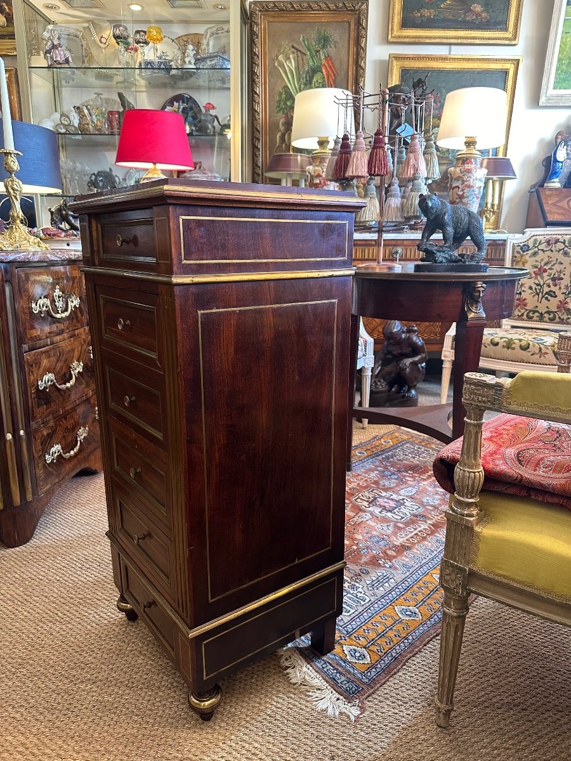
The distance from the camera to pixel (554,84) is 388 centimeters.
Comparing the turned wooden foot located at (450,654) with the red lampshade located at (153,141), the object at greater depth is the red lampshade.
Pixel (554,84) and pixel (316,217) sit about 308 centimeters from each other.
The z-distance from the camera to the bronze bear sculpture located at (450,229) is 236 centimeters.
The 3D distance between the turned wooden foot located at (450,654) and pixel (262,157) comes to 321 centimeters.
